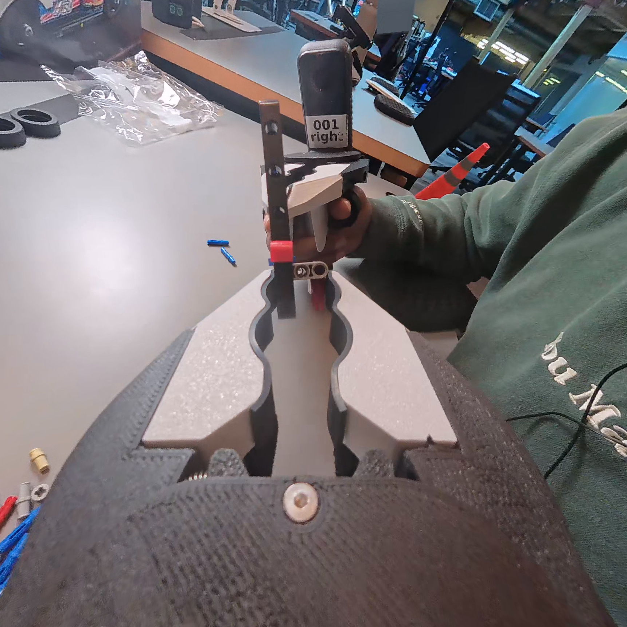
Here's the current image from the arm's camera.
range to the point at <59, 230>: 0.258 m.
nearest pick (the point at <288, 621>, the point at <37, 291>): The point at <288, 621>.
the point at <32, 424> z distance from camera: 0.171 m.
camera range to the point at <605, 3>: 4.266 m.
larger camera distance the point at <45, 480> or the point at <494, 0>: The point at <494, 0>.
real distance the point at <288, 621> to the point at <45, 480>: 0.193 m.
